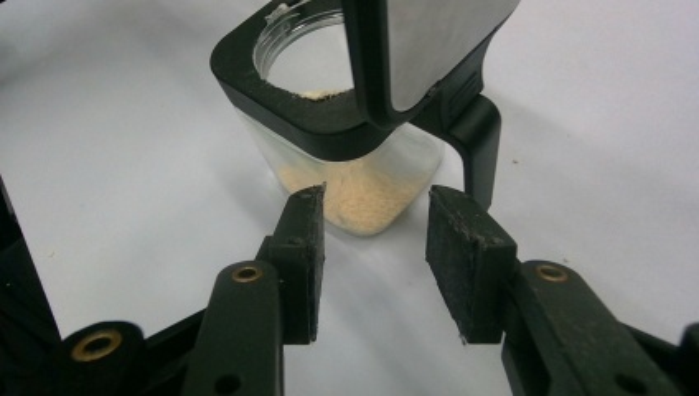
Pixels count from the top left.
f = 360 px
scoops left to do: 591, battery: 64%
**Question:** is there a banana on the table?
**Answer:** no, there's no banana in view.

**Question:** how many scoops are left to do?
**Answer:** there are 591 scoops left to do.

**Question:** does the open jar at <347, 155> exceed 20 cm in distance from the camera
Reply YES or NO.
**Answer:** NO

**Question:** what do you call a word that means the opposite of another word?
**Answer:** it's called an antonym.

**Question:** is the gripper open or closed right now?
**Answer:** the gripper is open, with a gap between its jaws.

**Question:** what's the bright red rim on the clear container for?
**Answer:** the rim on the clear container is actually black, not red.

